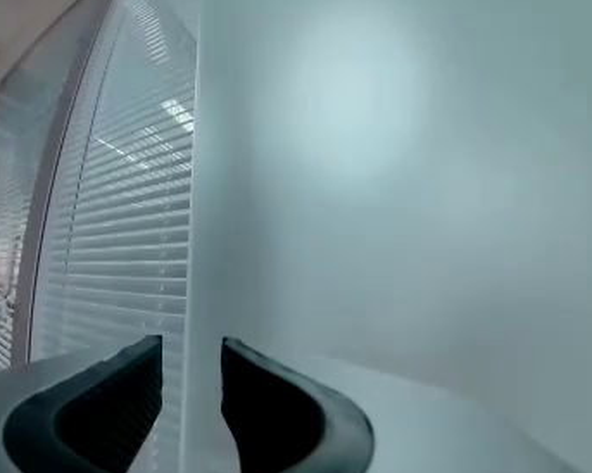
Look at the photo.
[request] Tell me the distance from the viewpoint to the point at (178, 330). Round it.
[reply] Close to 28 centimetres.
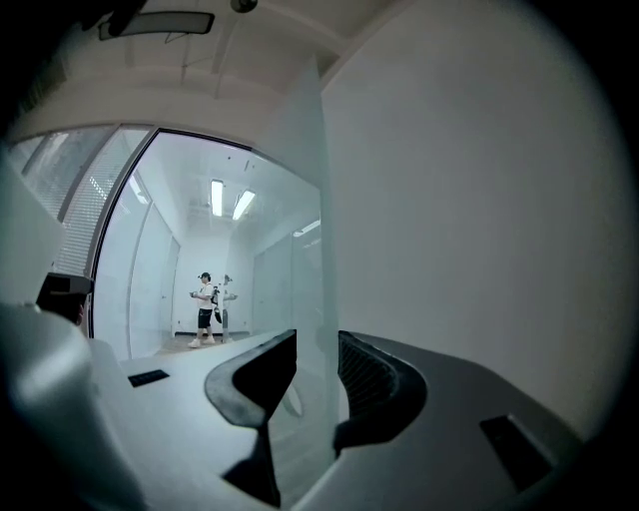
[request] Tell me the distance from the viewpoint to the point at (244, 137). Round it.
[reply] Close to 106 centimetres.
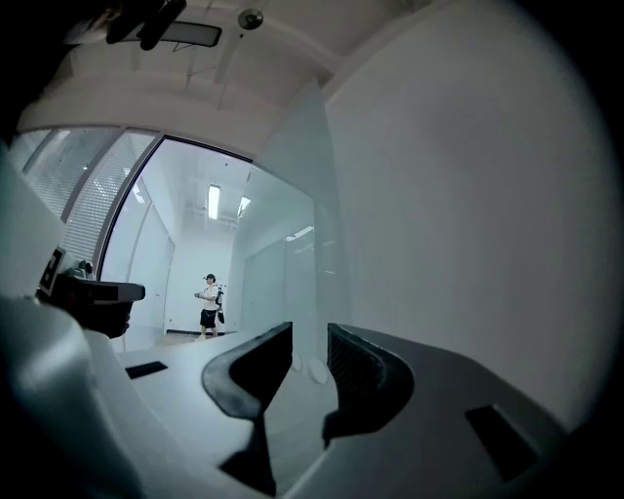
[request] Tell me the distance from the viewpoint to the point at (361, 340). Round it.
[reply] Close to 7 centimetres.
